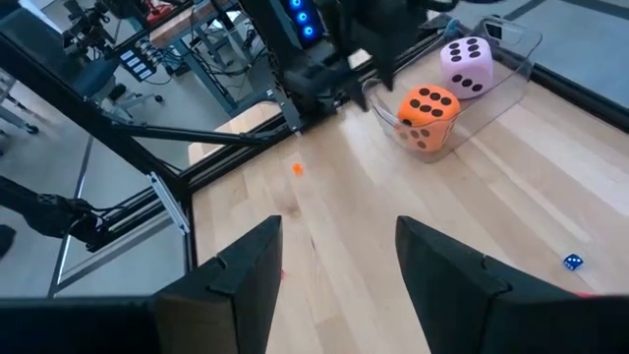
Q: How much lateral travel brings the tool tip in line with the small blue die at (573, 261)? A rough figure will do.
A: Should be 0.30 m to the right.
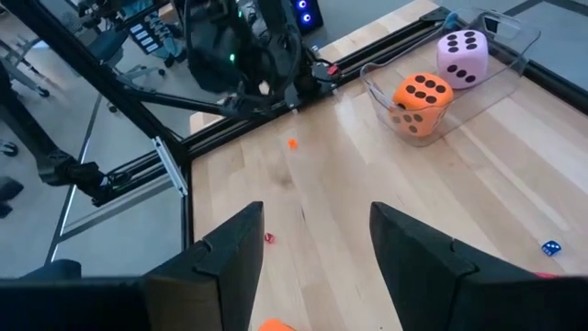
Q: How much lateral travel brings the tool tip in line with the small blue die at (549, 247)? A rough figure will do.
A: Should be 0.32 m to the right.
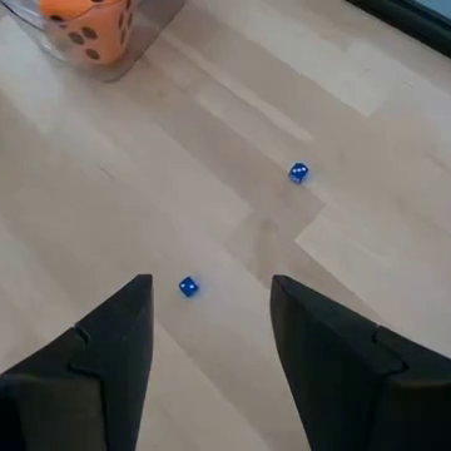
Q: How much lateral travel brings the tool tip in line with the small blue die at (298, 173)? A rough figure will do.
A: Should be 0.10 m to the right.
